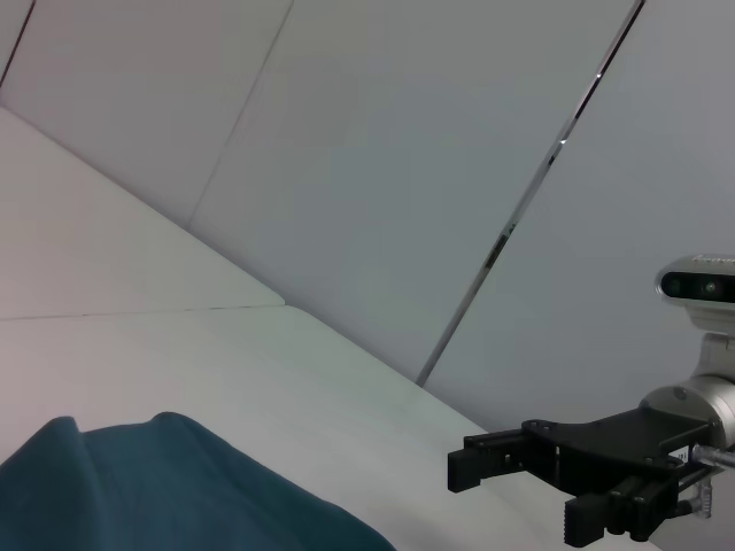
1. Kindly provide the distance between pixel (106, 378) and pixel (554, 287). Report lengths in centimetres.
50.0 centimetres
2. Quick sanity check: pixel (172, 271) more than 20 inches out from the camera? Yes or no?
yes
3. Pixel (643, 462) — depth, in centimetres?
33.4 centimetres
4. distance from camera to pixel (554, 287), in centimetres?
78.4 centimetres
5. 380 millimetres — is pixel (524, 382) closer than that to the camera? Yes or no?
no
